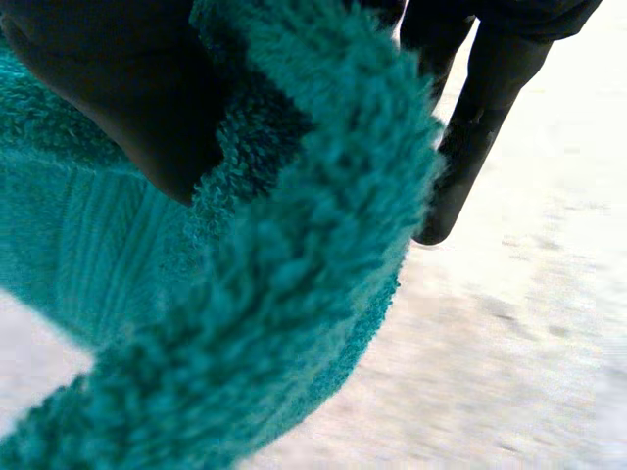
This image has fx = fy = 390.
Judging from the image, how far is the spot at pixel (471, 296) from the spot at pixel (587, 421)?
A: 181 mm B: 391 mm C: 845 mm
A
So which is further, the spot at pixel (587, 421) or the spot at pixel (562, 216)?
A: the spot at pixel (562, 216) B: the spot at pixel (587, 421)
A
Find the distance between the spot at pixel (450, 270) and the camera.
A: 769 mm B: 342 mm C: 513 mm D: 228 mm
C
what depth is the spot at pixel (427, 379) at
A: 464 mm B: 1018 mm
A
In this picture, how far from the camera is the spot at pixel (471, 296)?
A: 498 mm B: 232 mm
A
Which of these is closer to the viewer: the spot at pixel (569, 451) or the spot at pixel (534, 238)?
A: the spot at pixel (534, 238) B: the spot at pixel (569, 451)
B
What's the spatial distance between the spot at pixel (534, 238) and the spot at pixel (450, 270)?
A: 72 mm B: 127 mm
B
